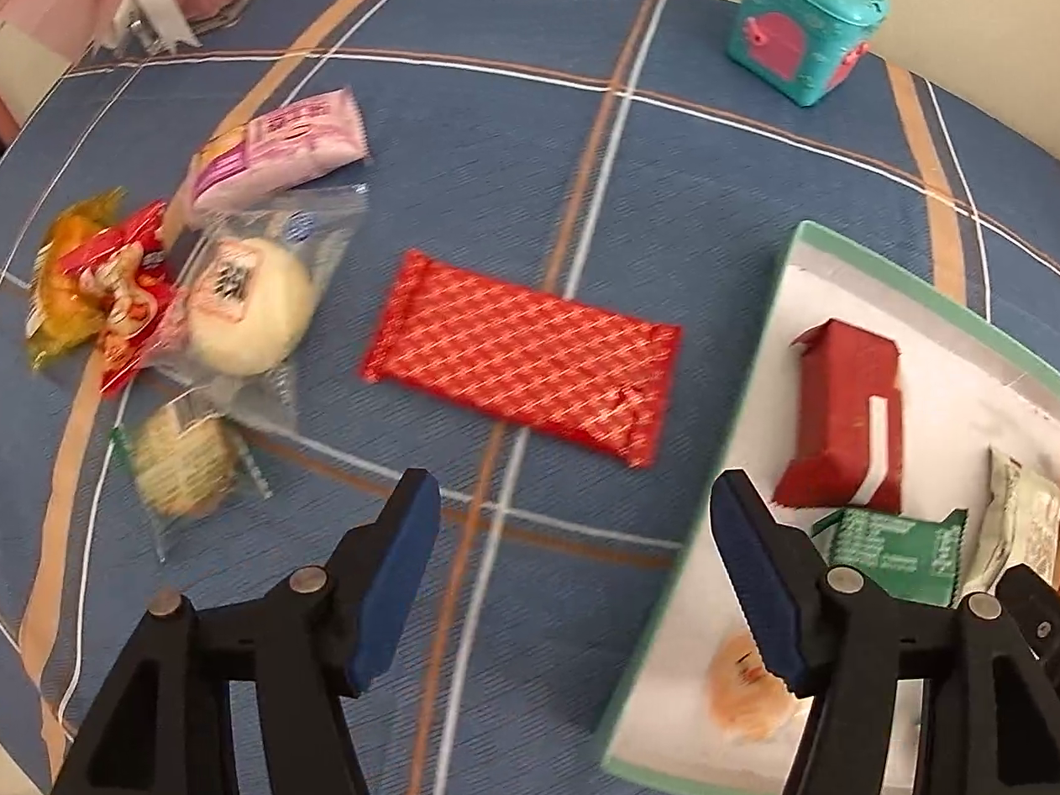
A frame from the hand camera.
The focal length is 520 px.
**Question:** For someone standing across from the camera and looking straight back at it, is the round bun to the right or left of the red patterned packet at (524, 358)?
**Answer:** right

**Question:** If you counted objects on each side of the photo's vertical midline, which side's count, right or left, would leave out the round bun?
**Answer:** right

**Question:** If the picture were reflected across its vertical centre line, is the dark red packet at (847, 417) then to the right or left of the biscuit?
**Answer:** left

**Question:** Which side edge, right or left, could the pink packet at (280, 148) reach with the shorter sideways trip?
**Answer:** left

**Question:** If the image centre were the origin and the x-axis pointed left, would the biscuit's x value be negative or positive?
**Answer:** positive

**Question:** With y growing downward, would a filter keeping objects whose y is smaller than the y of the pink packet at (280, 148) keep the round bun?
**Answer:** no

